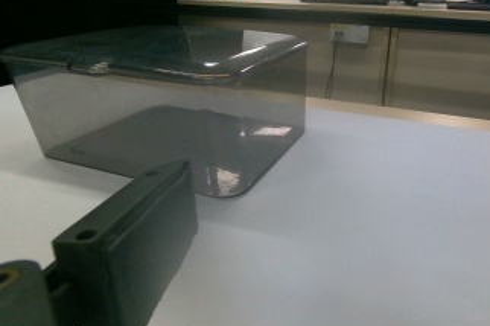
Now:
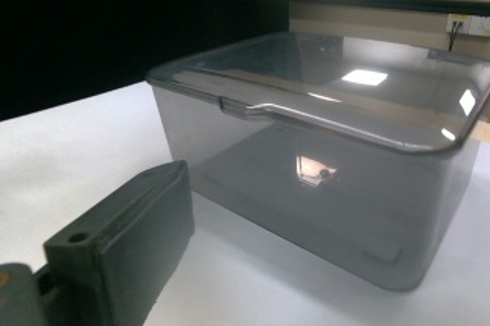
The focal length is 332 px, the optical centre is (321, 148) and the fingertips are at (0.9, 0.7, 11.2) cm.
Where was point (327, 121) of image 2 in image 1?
[150, 67]
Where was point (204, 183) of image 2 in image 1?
[71, 154]
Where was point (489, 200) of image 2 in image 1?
[317, 144]
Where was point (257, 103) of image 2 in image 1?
[98, 62]
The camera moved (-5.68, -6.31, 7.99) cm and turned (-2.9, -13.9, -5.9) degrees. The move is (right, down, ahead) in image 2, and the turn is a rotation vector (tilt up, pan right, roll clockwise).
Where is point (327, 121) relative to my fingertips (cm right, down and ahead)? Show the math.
Same point in image 1: (150, 67)
Lens distortion: small
Corrected for the turn = (150, 67) rotated by (2.9, 13.9, 5.9) degrees = (250, 45)
Disparity in x = 250 − 327 = -77 px
Pixels from centre = 250 − 321 = -71 px
Depth = (focal length × move right − pixels from centre × move ahead) / disparity = (332 × (-5.68) − (-71) × 7.99) / (-77) = (-1885.76 − (-567.29)) / (-77) = -1318.47 / (-77) = 17.1 cm
Right of the camera = (x − centre x) × depth / focal length = (327 − 321) × 17.1 / 332 = 0.3 cm
Down from the camera = (y − centre y) × depth / focal length = (121 − 148) × 17.1 / 332 = -1.4 cm
From the fingertips = (right, down, depth) − fingertips = (0.3, -1.4, 17.1) − (0.9, 0.7, 11.2) = (-0.6, -2.1, 5.9) cm
Between the fingers? no
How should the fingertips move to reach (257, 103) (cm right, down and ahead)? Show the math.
Same point in image 1: (98, 62)
Lens distortion: small
Corrected for the turn = (98, 62) rotated by (2.9, 13.9, 5.9) degrees = (207, 38)
Disparity in y = 38 − 103 = -65 px
Pixels from centre = 38 − 148 = -110 px
Depth = (focal length × move down − pixels from centre × move ahead) / disparity = (332 × (-6.31) − (-110) × 7.99) / (-65) = (-2094.92 − (-878.9)) / (-65) = -1216.02 / (-65) = 18.7 cm
Right of the camera = (x − centre x) × depth / focal length = (257 − 321) × 18.7 / 332 = -3.6 cm
Down from the camera = (y − centre y) × depth / focal length = (103 − 148) × 18.7 / 332 = -2.5 cm
From the fingertips = (right, down, depth) − fingertips = (-3.6, -2.5, 18.7) − (0.9, 0.7, 11.2) = (-4.5, -3.2, 7.5) cm
Between the fingers? no
